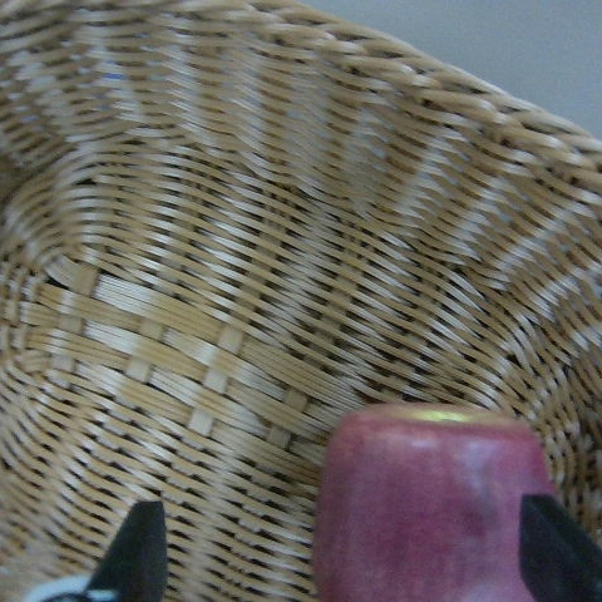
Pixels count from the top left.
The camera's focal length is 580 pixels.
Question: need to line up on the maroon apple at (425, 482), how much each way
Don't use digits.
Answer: right by three centimetres / up by zero centimetres

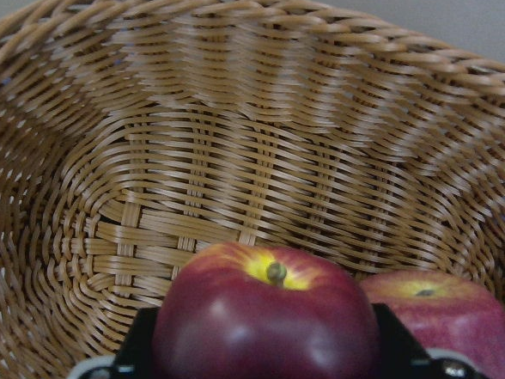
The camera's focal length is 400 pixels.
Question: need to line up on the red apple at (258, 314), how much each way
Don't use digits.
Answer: left by zero centimetres / up by two centimetres

